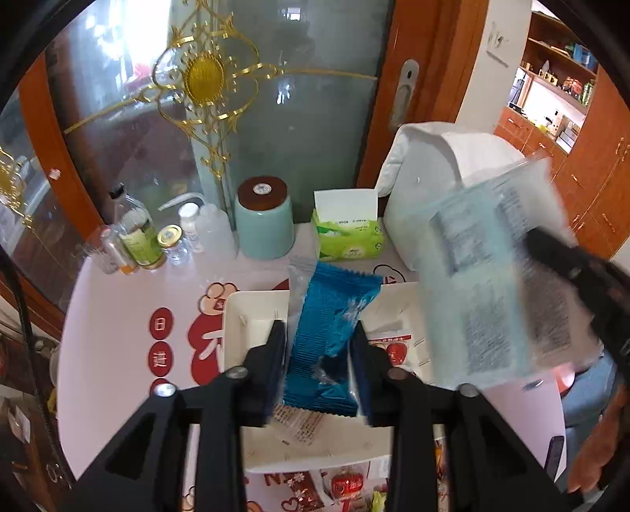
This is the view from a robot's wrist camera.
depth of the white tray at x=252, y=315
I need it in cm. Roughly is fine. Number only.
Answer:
38
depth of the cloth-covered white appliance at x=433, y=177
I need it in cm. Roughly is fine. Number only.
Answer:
33
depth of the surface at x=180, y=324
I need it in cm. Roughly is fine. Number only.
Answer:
38
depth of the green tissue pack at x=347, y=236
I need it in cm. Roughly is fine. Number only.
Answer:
44
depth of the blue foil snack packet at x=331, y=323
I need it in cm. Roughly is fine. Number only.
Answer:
11
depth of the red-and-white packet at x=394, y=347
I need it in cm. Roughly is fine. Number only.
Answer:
34
